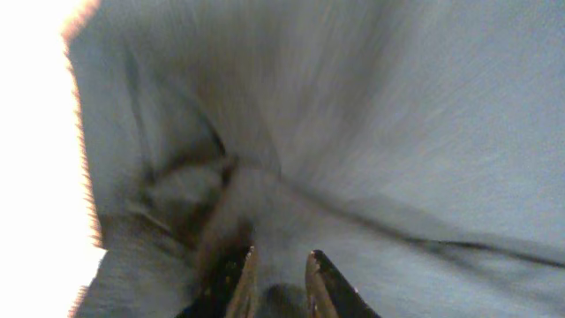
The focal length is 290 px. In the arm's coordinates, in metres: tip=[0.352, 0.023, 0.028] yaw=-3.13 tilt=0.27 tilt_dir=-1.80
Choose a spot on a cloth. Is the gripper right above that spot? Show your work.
Cloth: pixel (380, 106)
Going straight down, the gripper lands at: (276, 216)
Error right in the image ≈ 0.046 m
Error up in the image ≈ 0.050 m
Image right, in the arm's axes = (cos(yaw), sin(yaw)) = (cos(-3.13), sin(-3.13)) = (-1.000, -0.012)
Image up, in the arm's axes = (-sin(yaw), cos(yaw)) = (0.012, -1.000)
Move = error right × image right + error up × image up = 0.046 × (-1.000, -0.012) + 0.050 × (0.012, -1.000) = (-0.045, -0.051) m
Goal = tip + move = (0.352, 0.023) + (-0.045, -0.051) = (0.307, -0.028) m
Distance to move = √((-0.045)² + (-0.051)²) = 0.068 m
Lined up (within 0.02 m)? 0.068 ≥ 0.02, so no
